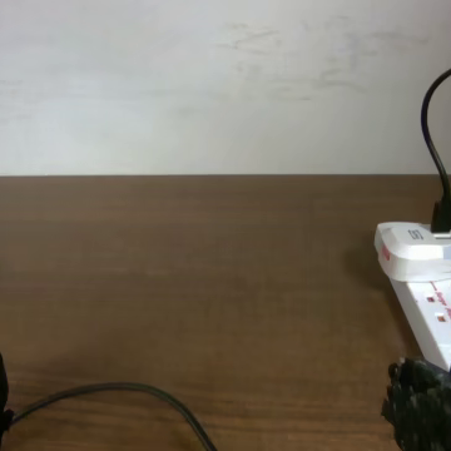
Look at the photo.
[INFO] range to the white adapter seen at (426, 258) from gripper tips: 0.299 m
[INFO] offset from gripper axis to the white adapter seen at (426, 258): 0.181 m to the right, then 0.092 m down
